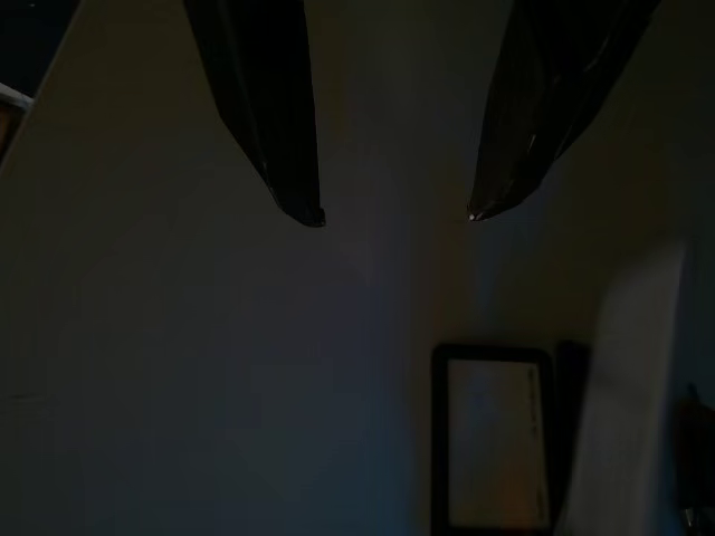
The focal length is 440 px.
The spot at 506,91 sits 3.4 inches from the camera.
Between the spot at 498,166 and the spot at 207,45, the lens is nearest to the spot at 207,45.
Of the two, the spot at 240,57 and the spot at 507,136, the one nearest the camera is the spot at 240,57.
